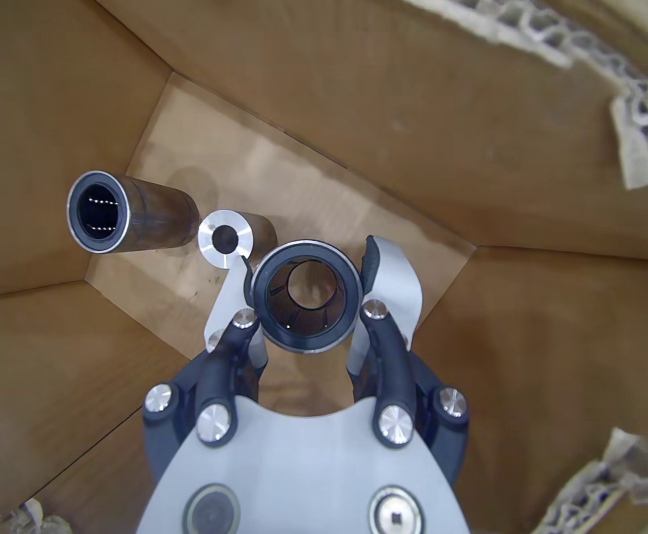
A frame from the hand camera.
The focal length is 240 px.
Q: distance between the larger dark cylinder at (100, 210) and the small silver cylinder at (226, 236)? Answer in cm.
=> 8.9 cm
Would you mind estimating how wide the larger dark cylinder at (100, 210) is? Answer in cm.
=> 4.6 cm
